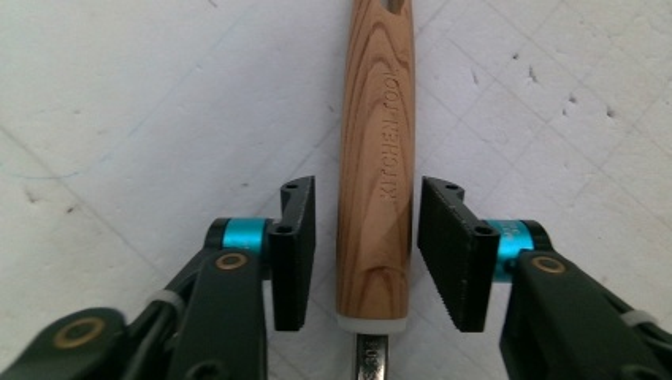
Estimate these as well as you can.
Please give distance of the wooden handle seen at column 376, row 159 from the spot at pixel column 292, row 157. A rough figure will do. That's roughly 0.03m.
I want to know how far the spot at pixel column 517, row 331 is from the spot at pixel column 15, row 141. A rough figure will do. Approximately 0.15m.
So how far away from us is the spot at pixel column 48, row 117 in this picture? A rough figure will do. The spot at pixel column 48, row 117 sits about 0.11m away.
Guess how far the wooden handle seen at column 376, row 159 is from the lens. A rough figure will do. Roughly 0.10m from the viewpoint.
Tell me the distance from the viewpoint to the spot at pixel column 67, row 84. A rough figure will do. That's 0.11m.
Which has more distance from the camera: the spot at pixel column 517, row 331 or the spot at pixel column 15, row 141? Looks like the spot at pixel column 15, row 141.
From this vantage point, how far off is the spot at pixel column 371, row 162? A rough figure will do. The depth is 0.10m.
